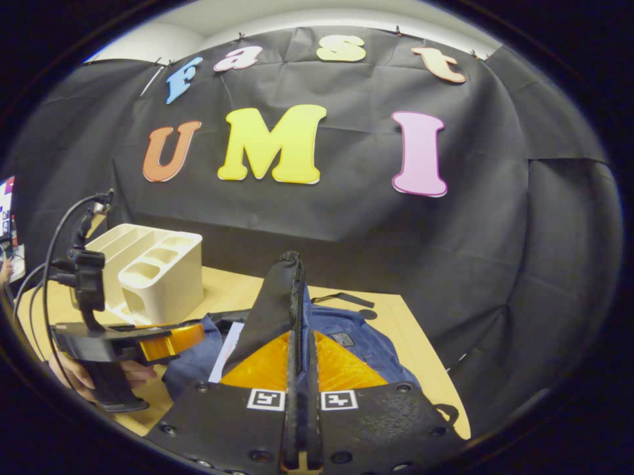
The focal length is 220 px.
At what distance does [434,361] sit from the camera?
1.161 ft

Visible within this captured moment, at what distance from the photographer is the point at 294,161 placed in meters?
0.63

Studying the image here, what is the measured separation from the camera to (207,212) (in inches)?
27.48

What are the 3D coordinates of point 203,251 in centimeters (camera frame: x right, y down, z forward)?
(-42.6, 5.2, 73.7)

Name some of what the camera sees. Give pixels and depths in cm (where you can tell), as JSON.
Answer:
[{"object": "white book", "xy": [226, 352]}, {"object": "bag", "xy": [357, 330], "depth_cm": 38.1}, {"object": "black strap", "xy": [345, 297], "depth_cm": 64.4}, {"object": "table", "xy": [404, 343], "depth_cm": 43.3}, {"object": "bookshelf", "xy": [152, 270], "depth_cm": 38.2}]

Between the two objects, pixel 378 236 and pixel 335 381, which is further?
pixel 378 236

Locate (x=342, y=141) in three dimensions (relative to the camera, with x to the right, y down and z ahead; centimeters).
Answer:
(8.0, -32.6, 58.9)

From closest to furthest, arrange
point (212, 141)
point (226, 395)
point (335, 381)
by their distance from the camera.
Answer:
point (226, 395) < point (335, 381) < point (212, 141)

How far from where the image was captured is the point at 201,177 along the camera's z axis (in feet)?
2.26

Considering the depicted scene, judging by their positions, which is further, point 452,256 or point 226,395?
point 452,256

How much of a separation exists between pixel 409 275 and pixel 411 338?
254 mm

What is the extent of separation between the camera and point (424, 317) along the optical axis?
654 millimetres

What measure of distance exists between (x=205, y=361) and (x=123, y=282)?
0.25m

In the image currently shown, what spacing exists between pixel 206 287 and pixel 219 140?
588mm

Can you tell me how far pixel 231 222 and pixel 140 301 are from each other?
16.71 inches

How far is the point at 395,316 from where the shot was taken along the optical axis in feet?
1.83

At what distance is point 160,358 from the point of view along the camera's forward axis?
135 mm

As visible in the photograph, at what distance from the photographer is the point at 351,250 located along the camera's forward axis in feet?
2.12
